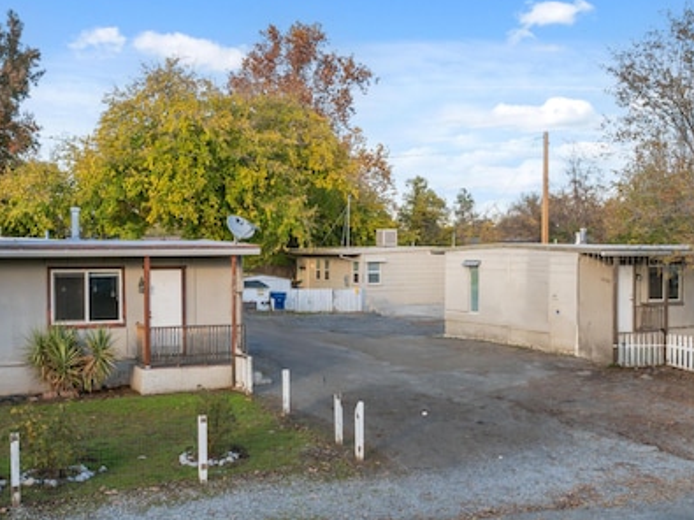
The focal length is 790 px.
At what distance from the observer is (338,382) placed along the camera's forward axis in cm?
1516

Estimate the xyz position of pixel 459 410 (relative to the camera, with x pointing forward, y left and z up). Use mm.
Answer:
(12599, -1801, -2409)

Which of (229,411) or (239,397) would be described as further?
(239,397)

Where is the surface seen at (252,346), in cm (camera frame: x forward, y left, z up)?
(2068, 249, -229)

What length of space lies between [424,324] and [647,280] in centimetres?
1079

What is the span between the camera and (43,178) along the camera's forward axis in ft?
100

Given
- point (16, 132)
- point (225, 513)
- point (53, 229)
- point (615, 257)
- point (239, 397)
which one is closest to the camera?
point (225, 513)

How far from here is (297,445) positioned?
1021cm

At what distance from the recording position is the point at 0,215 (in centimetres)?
3252

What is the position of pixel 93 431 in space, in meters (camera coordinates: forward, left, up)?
(10.95, 3.52, -2.39)

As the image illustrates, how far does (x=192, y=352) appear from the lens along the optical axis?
15466 mm

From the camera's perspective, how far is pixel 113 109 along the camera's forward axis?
27.9m

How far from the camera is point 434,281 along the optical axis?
117ft

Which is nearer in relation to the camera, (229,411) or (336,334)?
(229,411)

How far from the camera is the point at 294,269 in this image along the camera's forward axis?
1596 inches

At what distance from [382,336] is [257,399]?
10.5m

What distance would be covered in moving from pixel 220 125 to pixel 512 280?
11.8 meters

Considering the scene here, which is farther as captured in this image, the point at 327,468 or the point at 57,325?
the point at 57,325

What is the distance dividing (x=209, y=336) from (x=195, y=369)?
1.07m

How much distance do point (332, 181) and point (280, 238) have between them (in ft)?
14.5

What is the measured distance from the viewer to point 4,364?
1429cm

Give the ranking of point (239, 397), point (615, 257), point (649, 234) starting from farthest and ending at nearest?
1. point (649, 234)
2. point (615, 257)
3. point (239, 397)

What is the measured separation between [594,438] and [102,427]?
22.7 feet
